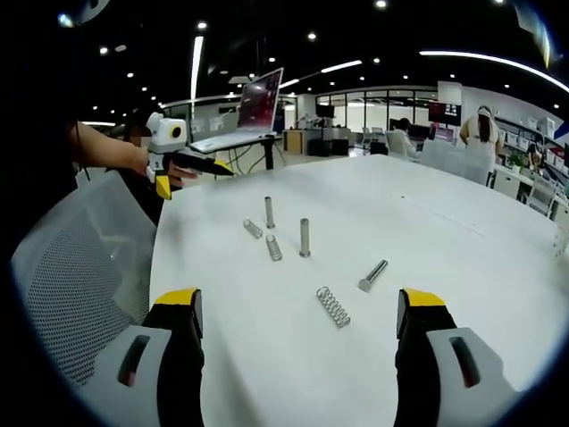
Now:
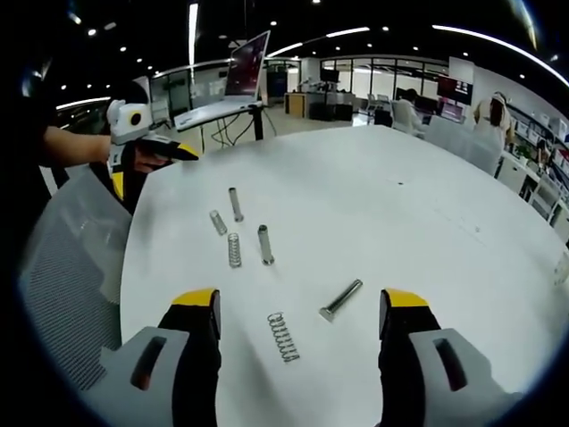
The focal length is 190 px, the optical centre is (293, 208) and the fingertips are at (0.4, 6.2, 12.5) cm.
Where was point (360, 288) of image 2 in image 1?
[385, 267]
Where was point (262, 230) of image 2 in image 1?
[303, 221]
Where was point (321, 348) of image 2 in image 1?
[365, 314]
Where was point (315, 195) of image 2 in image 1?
[333, 207]
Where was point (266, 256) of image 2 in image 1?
[304, 249]
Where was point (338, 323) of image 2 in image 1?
[374, 293]
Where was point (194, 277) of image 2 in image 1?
[234, 272]
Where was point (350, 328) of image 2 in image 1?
[384, 297]
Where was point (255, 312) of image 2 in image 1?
[301, 291]
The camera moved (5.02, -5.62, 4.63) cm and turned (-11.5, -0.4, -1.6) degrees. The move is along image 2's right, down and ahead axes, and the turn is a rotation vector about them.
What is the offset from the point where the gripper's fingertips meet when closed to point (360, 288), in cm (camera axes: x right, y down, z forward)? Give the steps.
In image 1: (385, 267)
Lens distortion: large, but it has little effect on this depth
With the camera's turn undone = (385, 267) rotated by (11.5, 0.4, 1.6) degrees = (382, 230)
Parallax in y = 230 - 288 = -58 px
Pixels from centre = 230 - 208 = 22 px
Depth = (focal length * move down - pixels from centre * move ahead) / parallax = (190 * (-5.62) - 22 * 4.63) / (-58) = (-1067.8 - 101.86) / (-58) = -1169.66 / (-58) = 20.2 cm
Right of the camera ≈ 7.9 cm
Down from the camera ≈ 9.5 cm
From the fingertips = (right, down, depth) - fingertips = (7.9, 9.5, 20.2) - (0.4, 6.2, 12.5) = (7.5, 3.3, 7.7) cm
Between the fingers? no
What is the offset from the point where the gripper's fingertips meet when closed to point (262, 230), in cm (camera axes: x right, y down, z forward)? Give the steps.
In image 1: (303, 221)
Lens distortion: small
With the camera's turn undone = (303, 221) rotated by (11.5, 0.4, 1.6) degrees = (305, 183)
Parallax in y = 183 - 230 = -47 px
Pixels from centre = 183 - 208 = -25 px
Depth = (focal length * move down - pixels from centre * move ahead) / parallax = (190 * (-5.62) - (-25) * 4.63) / (-47) = (-1067.8 - (-115.75)) / (-47) = -952.05 / (-47) = 20.3 cm
Right of the camera = (x - centre x) * depth / focal length = (262 - 293) * 20.3 / 190 = -3.3 cm
Down from the camera = (y - centre y) * depth / focal length = (230 - 208) * 20.3 / 190 = 2.4 cm
From the fingertips = (right, down, depth) - fingertips = (-3.3, 2.4, 20.3) - (0.4, 6.2, 12.5) = (-3.7, -3.8, 7.8) cm
Between the fingers? no
